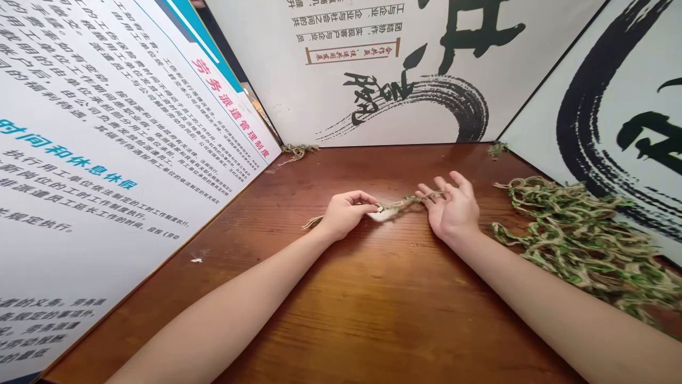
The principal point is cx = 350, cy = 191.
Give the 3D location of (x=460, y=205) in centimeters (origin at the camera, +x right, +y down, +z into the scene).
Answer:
(16.6, 2.8, 25.3)

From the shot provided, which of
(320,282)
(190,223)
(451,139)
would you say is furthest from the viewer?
(451,139)

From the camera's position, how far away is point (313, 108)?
47.5 cm

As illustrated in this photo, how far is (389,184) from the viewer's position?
0.418 meters

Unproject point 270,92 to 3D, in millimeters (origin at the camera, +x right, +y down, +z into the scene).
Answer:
(-211, -345, 442)

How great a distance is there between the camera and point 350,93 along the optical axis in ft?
1.424

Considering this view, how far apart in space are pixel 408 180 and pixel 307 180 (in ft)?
0.890

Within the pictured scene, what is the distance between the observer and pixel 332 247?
0.302 meters

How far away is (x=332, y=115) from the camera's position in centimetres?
49.1

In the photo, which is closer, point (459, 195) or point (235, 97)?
point (459, 195)

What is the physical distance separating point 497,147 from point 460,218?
0.431 m

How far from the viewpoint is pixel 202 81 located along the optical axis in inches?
12.62

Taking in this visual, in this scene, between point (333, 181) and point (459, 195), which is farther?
point (333, 181)

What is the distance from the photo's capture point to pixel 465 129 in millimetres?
506

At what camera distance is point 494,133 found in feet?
1.694

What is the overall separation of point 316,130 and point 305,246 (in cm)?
47.4

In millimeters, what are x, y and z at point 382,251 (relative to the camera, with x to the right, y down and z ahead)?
(54, 135, 286)

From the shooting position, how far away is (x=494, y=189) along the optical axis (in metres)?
0.378

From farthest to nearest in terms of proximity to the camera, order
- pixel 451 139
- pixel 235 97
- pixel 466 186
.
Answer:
pixel 451 139
pixel 235 97
pixel 466 186

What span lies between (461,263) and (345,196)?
231 millimetres

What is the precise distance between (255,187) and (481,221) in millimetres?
530

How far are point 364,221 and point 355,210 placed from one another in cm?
8.9

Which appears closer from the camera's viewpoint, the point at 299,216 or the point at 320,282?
the point at 320,282
